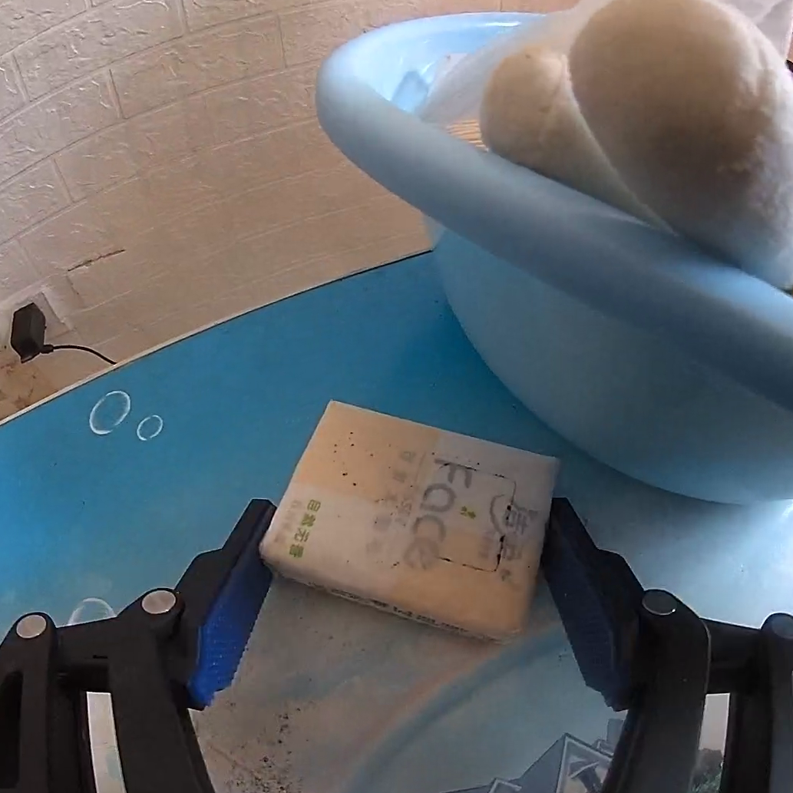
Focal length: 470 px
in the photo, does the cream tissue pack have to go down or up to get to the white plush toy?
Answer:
up
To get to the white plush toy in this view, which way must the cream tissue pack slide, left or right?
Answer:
right
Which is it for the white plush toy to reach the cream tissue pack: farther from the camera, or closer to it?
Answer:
farther
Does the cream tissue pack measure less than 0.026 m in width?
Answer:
no
